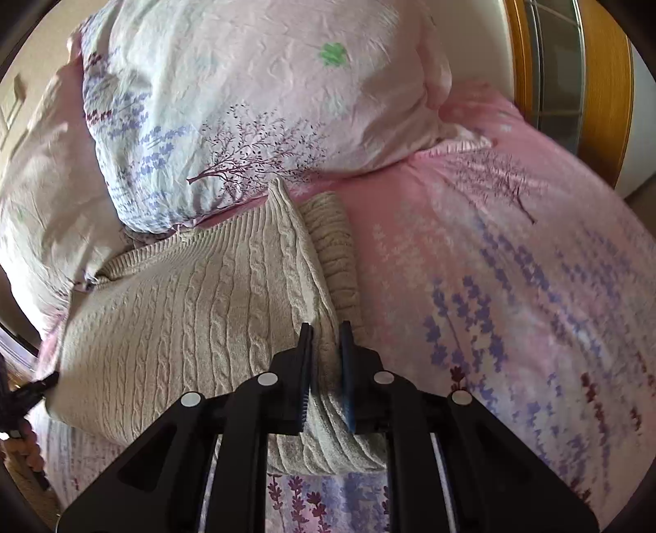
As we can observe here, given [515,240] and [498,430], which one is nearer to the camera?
[498,430]

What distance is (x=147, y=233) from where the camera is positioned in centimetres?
28.1

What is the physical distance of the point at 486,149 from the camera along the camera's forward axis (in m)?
0.23

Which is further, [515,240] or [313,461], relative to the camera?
[515,240]

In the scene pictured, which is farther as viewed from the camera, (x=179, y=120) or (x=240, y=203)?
(x=240, y=203)

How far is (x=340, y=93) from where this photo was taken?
0.17 metres

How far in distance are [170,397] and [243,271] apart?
0.10m

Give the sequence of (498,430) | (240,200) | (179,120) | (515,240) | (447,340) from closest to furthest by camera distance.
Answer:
(498,430) → (447,340) → (515,240) → (179,120) → (240,200)

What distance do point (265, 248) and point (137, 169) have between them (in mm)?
184

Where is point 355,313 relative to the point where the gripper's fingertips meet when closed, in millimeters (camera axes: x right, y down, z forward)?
(14, -10, 10)

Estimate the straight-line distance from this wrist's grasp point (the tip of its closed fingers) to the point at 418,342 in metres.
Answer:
0.05

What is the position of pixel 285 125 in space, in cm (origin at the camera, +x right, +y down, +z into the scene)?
(-3.5, -11.7, 18.5)

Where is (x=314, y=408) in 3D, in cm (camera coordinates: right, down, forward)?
(-0.6, 6.7, 10.6)

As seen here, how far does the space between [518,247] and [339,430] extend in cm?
16.6

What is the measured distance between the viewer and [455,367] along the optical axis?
0.371 feet

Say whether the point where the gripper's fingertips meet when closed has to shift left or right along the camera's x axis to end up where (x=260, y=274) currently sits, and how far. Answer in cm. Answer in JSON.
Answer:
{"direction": "left", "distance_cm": 4.6}

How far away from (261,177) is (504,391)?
248 mm

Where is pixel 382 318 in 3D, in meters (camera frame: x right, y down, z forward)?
(0.033, 0.031, 0.146)

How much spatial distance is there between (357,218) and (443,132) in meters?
0.17

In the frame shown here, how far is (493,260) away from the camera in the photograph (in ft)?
0.47

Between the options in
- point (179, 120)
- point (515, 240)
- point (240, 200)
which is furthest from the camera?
point (240, 200)

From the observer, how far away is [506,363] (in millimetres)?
103

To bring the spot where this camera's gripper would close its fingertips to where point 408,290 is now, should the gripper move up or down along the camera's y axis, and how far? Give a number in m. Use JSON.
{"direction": "up", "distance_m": 0.021}

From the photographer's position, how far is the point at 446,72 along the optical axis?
199 mm

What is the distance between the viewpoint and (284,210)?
0.19 m

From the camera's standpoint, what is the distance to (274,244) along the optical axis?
0.591 ft

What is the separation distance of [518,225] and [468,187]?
2.35 inches
